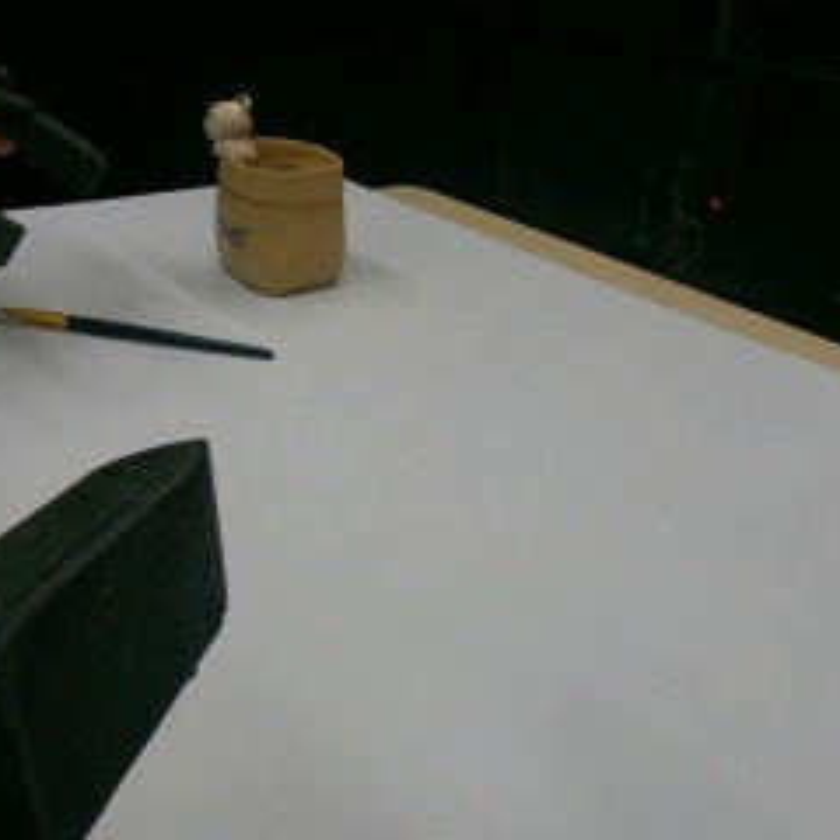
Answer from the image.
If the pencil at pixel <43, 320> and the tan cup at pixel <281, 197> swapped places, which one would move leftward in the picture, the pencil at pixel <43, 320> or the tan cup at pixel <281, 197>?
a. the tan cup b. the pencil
a
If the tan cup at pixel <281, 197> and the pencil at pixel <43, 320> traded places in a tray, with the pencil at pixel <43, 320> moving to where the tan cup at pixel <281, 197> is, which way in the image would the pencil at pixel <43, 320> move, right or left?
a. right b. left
a
